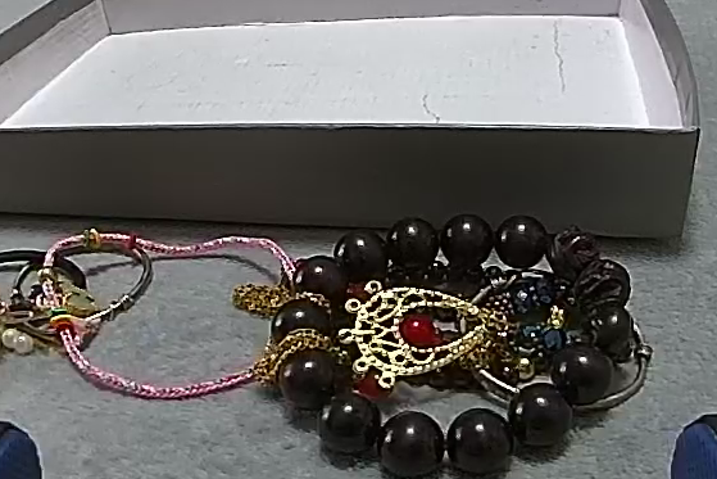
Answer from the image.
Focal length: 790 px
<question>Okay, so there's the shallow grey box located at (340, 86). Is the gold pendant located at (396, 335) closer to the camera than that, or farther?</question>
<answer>closer</answer>
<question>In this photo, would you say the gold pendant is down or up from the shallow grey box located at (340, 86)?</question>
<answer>down</answer>
